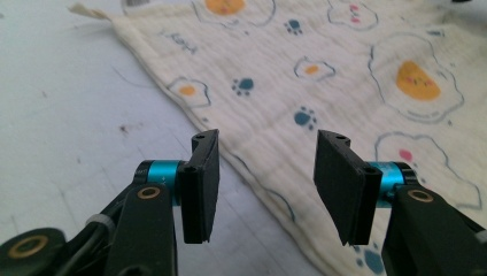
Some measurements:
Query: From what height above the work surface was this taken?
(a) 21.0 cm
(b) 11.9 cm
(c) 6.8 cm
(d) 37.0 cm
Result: (b) 11.9 cm
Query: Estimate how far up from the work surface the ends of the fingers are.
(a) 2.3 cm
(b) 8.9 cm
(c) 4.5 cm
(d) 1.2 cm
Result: (a) 2.3 cm
